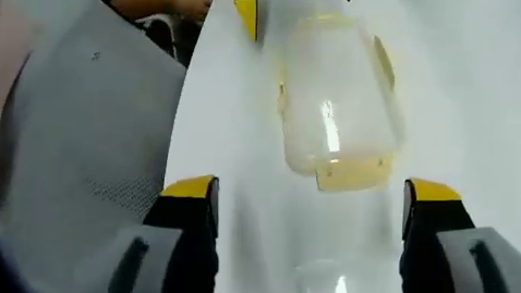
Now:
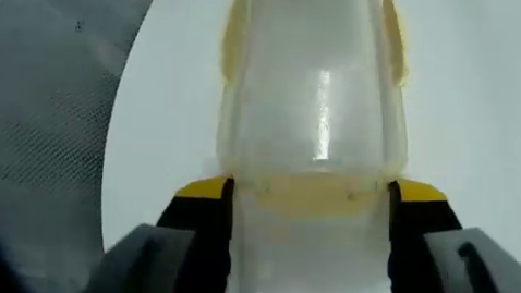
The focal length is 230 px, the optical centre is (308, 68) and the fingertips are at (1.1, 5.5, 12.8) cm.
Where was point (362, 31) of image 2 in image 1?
[364, 69]
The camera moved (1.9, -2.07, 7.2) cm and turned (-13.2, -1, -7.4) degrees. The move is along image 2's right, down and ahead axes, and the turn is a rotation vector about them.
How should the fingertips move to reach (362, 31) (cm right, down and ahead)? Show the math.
Same point in image 1: (364, 69)
Lens distortion: too large to triangulate
Depth by eye ≈ 15.5 cm
Right of the camera = (x - centre x) * depth / focal length = (362 - 308) * 15.5 / 230 = 3.6 cm
Down from the camera = (y - centre y) * depth / focal length = (31 - 68) * 15.5 / 230 = -2.5 cm
From the fingertips = (right, down, depth) - fingertips = (3.6, -2.5, 15.5) - (1.1, 5.5, 12.8) = (2.5, -8.0, 2.7) cm
If I closed now, would that point be between the fingertips? no
